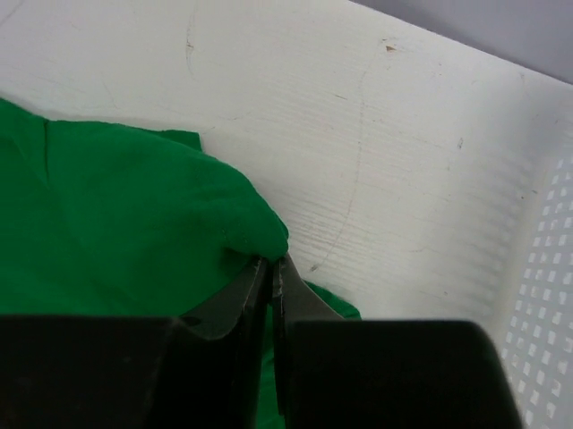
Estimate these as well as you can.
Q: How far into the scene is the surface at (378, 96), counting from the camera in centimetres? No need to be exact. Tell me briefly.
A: 24 cm from the camera.
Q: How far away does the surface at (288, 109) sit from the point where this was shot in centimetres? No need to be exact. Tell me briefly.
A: That's 23 cm.
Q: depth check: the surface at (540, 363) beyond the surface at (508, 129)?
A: No.
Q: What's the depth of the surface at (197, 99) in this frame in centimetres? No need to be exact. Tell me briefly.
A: 23 cm, roughly.
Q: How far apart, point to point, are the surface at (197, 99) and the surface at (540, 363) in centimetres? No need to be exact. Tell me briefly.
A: Around 25 cm, point to point.
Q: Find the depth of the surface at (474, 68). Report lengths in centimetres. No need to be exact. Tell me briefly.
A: 24 cm or so.
